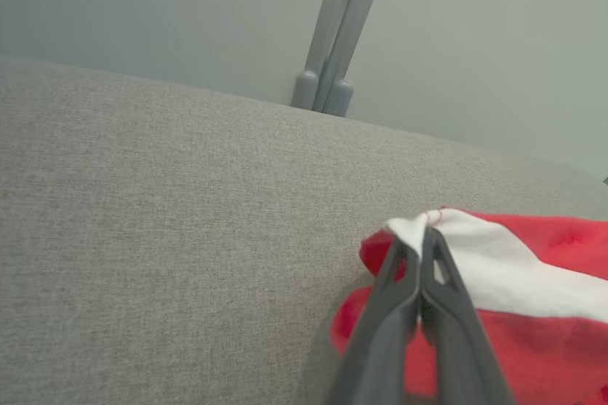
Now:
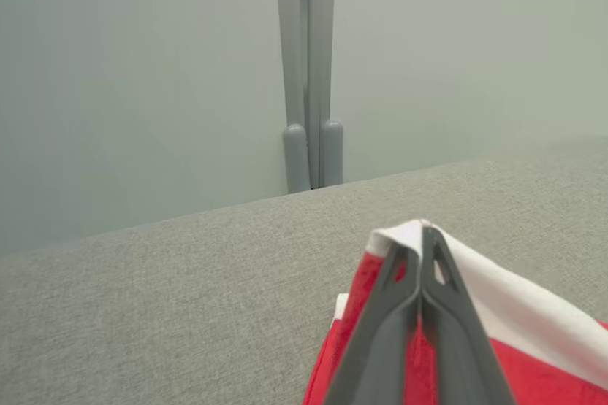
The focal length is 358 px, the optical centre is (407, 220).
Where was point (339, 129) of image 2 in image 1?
[349, 90]
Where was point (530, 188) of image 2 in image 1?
[502, 172]
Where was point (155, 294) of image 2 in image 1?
[166, 119]
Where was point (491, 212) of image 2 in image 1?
[464, 173]
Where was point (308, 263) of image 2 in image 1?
[301, 147]
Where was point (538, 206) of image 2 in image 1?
[505, 185]
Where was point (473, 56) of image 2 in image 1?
[487, 70]
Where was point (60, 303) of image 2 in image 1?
[81, 96]
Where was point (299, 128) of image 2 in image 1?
[314, 76]
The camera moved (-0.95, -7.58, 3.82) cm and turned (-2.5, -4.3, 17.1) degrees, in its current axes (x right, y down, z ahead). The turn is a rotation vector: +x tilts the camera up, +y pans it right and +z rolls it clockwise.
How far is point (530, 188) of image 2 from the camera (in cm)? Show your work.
In image 1: (502, 172)
Lens distortion: small
Corrected for the turn = (502, 172) rotated by (2.5, 4.3, -17.1) degrees = (511, 124)
Shift in y = 124 − 188 = -64 px
Pixels from centre = 124 − 220 = -96 px
Depth = (focal length × move down − pixels from centre × move ahead) ÷ shift = (358 × (-7.58) − (-96) × 3.82) ÷ (-64) = (-2713.64 − (-366.72)) ÷ (-64) = -2346.92 ÷ (-64) = 36.7 cm
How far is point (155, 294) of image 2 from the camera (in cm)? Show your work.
In image 1: (166, 119)
Lens distortion: small
Corrected for the turn = (166, 119) rotated by (2.5, 4.3, -17.1) degrees = (181, 176)
Shift in y = 176 − 294 = -118 px
Pixels from centre = 176 − 220 = -44 px
Depth = (focal length × move down − pixels from centre × move ahead) ÷ shift = (358 × (-7.58) − (-44) × 3.82) ÷ (-118) = (-2713.64 − (-168.08)) ÷ (-118) = -2545.56 ÷ (-118) = 21.6 cm
